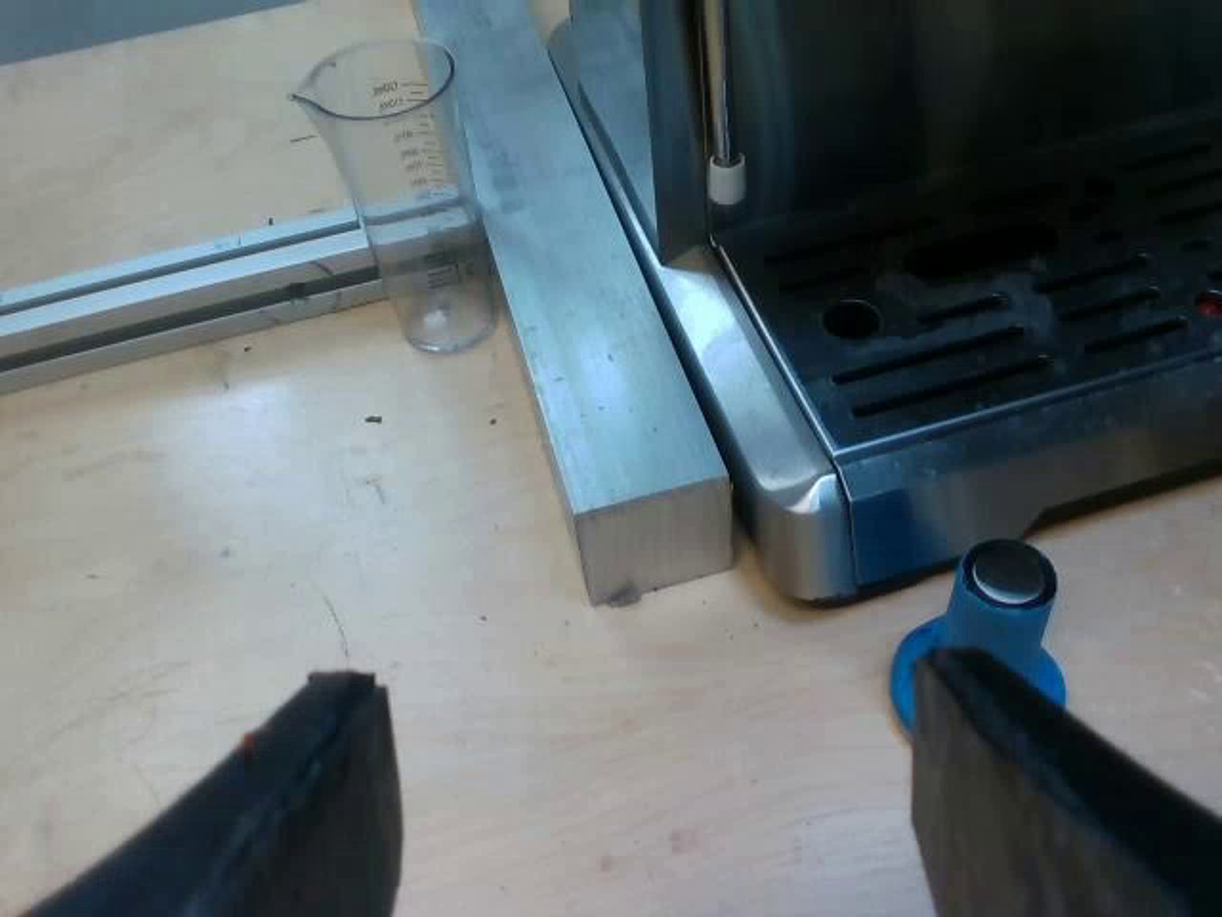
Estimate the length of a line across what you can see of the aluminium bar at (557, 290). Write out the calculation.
Real size: about 5.0 cm
Edges: (509, 305), (639, 267)
Size in the image = sqrt((639 - 509)^2 + (305 - 267)^2) = 135 px
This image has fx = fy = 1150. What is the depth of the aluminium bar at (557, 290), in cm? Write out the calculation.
Depth = focal length * real size / size in the image = 1150 * 5.0 / 135 = 42.6 cm
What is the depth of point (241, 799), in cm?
8.9
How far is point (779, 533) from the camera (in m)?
0.360
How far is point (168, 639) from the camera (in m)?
0.404
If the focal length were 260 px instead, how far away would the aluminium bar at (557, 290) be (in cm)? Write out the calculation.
Depth = focal length * real size / size in the image = 260 * 5.0 / 135 = 9.6 cm
